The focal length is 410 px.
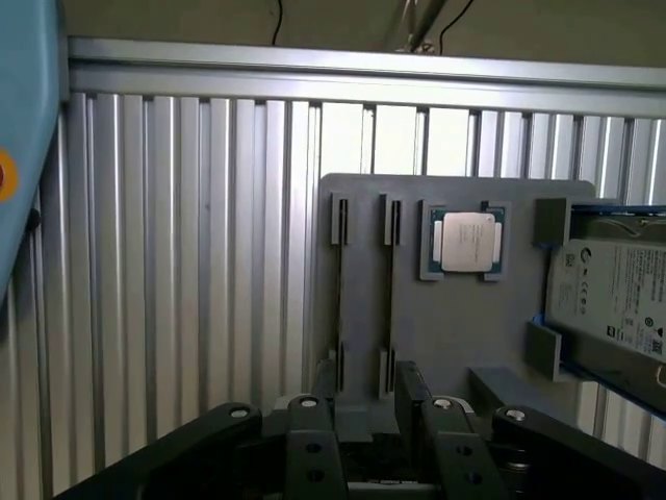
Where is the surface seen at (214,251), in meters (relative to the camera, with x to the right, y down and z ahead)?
(-0.088, -0.002, 0.307)

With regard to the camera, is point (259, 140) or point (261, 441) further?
point (259, 140)

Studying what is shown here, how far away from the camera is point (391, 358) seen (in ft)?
0.985

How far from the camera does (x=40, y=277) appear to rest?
30.5 cm

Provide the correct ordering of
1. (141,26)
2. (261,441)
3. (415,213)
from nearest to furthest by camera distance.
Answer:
(261,441), (415,213), (141,26)

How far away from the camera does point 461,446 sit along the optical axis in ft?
0.277

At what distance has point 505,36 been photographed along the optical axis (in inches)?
43.98

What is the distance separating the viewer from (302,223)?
12.13 inches

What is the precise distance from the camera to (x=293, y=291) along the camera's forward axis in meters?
0.312

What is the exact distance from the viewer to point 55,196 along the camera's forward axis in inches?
11.75

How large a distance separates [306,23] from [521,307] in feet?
3.423

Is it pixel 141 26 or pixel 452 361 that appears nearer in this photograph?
pixel 452 361

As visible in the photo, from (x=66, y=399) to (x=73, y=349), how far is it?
40 mm

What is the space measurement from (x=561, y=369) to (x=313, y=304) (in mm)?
181

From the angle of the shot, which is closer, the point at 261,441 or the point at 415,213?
the point at 261,441

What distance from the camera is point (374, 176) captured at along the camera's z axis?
0.979ft

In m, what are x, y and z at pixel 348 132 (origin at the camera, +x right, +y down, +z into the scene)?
(0.012, -0.091, 0.304)

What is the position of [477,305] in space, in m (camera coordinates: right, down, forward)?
(0.110, 0.039, 0.309)

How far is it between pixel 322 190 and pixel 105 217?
16.2 cm

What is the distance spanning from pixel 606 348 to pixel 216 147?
0.952 feet

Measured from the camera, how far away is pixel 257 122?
0.304 meters

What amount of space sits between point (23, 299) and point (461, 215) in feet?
1.080

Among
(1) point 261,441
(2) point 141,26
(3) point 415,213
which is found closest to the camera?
(1) point 261,441
